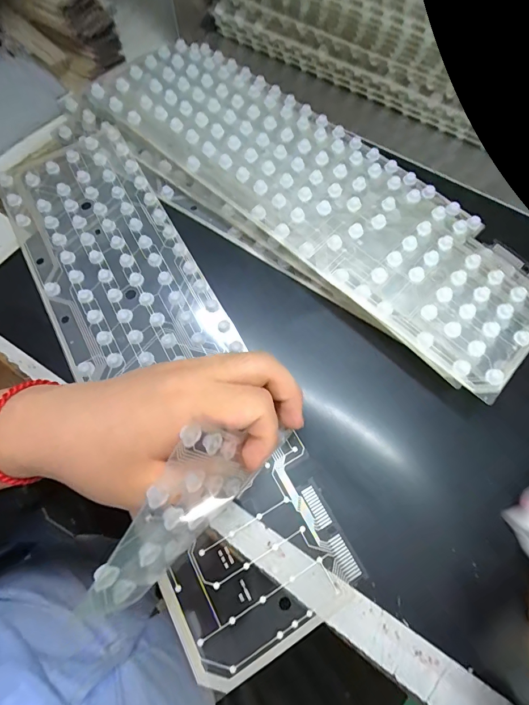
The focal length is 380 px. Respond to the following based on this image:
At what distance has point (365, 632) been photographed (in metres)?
0.211

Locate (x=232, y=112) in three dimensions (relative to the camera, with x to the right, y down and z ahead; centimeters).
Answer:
(-2.8, -20.7, 33.2)

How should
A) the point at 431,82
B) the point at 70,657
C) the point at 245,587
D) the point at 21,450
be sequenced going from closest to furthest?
the point at 21,450
the point at 245,587
the point at 70,657
the point at 431,82

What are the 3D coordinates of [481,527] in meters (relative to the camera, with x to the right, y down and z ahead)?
(0.144, 0.116, 0.250)

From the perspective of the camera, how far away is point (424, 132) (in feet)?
1.253

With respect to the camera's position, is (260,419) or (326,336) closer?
(260,419)

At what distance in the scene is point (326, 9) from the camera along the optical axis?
34.5 cm

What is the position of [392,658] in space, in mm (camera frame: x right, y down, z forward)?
(69, 166, 206)

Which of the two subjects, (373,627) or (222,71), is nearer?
(373,627)

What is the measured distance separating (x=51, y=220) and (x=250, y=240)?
0.522 ft

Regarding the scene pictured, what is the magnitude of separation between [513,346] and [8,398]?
31.0 cm

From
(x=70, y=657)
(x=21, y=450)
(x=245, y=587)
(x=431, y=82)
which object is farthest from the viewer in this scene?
(x=431, y=82)

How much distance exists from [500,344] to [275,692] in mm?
373

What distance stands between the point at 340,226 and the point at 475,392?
15.0cm

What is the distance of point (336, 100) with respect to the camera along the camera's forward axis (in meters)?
0.407

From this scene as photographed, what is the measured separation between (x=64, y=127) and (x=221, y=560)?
15.16 inches

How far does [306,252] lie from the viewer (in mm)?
277

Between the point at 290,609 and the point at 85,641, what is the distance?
0.166 meters

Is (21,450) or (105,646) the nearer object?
(21,450)

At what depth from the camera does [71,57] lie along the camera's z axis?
383mm

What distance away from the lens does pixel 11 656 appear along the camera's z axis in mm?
221

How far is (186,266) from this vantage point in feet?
0.976

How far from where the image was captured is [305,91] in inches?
16.44
